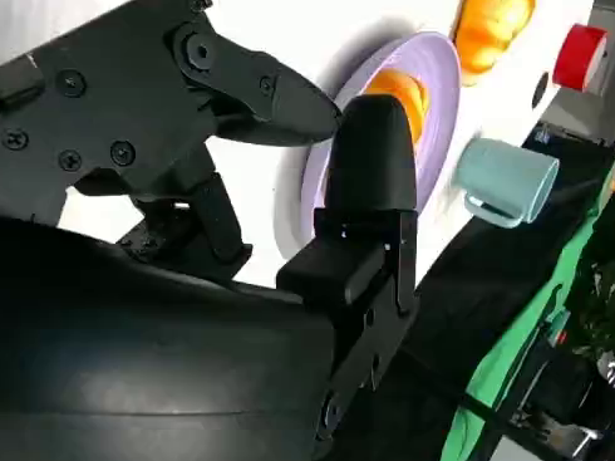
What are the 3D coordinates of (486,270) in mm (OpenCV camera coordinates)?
(377, 85, 1016)

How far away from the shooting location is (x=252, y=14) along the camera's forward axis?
0.771 ft

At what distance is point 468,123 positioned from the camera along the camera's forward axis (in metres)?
0.531

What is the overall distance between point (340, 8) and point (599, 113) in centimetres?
232.7

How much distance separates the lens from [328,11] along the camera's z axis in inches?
10.85

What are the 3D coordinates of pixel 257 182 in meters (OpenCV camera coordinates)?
(-0.029, -0.028, 0.291)

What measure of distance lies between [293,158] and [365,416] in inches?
25.45

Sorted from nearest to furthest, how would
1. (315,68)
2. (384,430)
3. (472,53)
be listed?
(315,68), (472,53), (384,430)

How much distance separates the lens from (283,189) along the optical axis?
312mm

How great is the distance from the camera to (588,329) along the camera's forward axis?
13.393 feet

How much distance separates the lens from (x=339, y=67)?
307 mm

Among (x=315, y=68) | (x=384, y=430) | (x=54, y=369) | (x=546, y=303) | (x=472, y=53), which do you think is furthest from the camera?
(x=546, y=303)

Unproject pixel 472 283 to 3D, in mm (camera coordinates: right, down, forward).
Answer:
(342, 110, 1003)

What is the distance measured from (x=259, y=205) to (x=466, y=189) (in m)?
0.345

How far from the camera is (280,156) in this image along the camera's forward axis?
29.6 centimetres

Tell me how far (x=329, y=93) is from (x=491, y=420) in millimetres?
724

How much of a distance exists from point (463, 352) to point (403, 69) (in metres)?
0.689

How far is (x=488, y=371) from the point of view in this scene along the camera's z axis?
0.905m

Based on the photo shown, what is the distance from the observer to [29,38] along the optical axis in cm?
16.6

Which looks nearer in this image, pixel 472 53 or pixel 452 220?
pixel 472 53

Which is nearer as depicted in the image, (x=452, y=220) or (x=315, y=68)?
(x=315, y=68)

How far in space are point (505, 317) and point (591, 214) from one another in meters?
0.373

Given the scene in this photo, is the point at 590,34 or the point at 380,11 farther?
the point at 590,34
